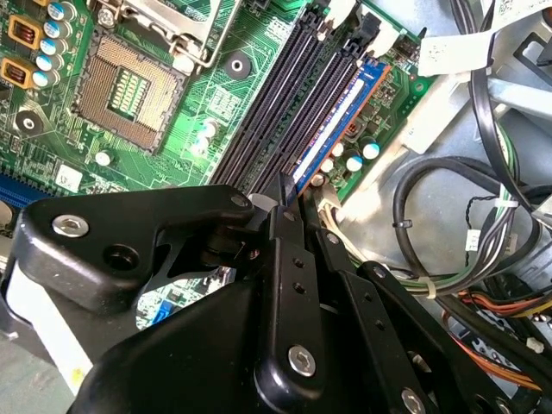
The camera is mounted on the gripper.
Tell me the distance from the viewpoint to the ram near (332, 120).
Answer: Its depth is about 5.9 inches.
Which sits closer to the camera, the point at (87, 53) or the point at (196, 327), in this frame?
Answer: The point at (196, 327) is closer to the camera.
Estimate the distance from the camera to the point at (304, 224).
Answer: About 5.2 inches.
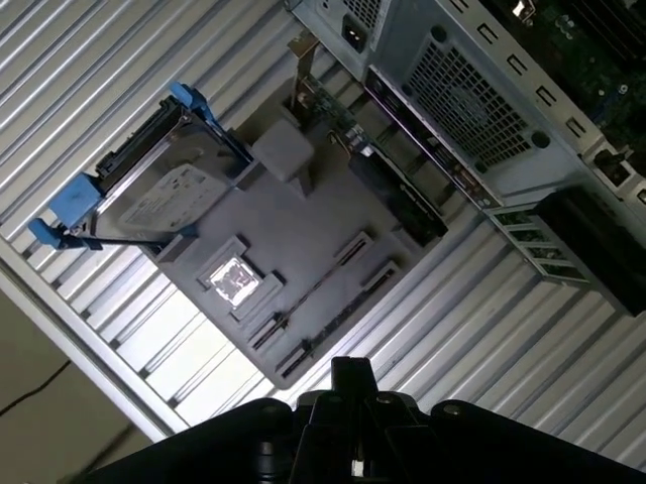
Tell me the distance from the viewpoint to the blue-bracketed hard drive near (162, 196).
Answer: Its depth is about 10.5 inches.
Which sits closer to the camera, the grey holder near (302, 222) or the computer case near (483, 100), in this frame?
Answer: The computer case is closer to the camera.
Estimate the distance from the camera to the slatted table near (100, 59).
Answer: About 14.6 inches.
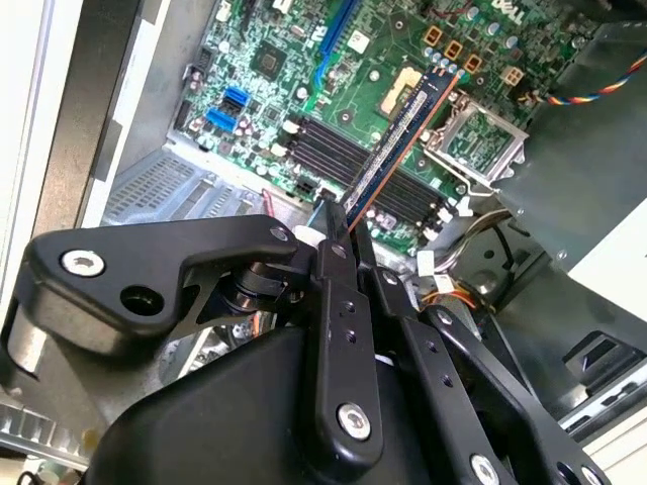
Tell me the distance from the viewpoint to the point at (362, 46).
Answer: Its depth is about 11.6 inches.
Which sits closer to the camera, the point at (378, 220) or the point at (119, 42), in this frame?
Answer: The point at (119, 42) is closer to the camera.
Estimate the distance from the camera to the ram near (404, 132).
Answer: About 5.5 inches.
